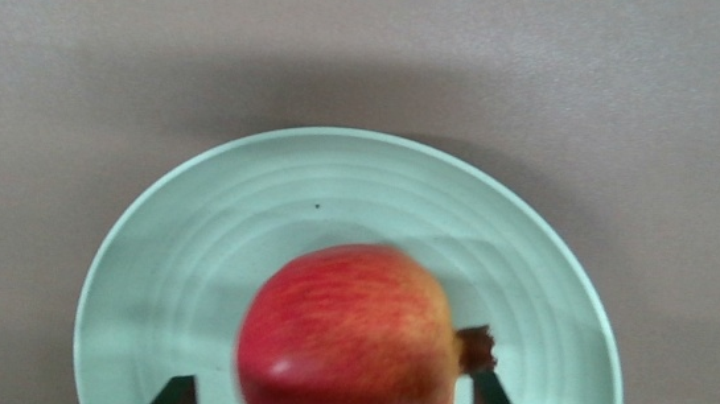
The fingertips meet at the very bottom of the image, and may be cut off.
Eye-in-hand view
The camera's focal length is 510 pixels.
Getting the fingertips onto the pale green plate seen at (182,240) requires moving 0.068 m to the left, 0.043 m up and 0.058 m forward.
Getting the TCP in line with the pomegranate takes 0.004 m to the right and 0.021 m up.
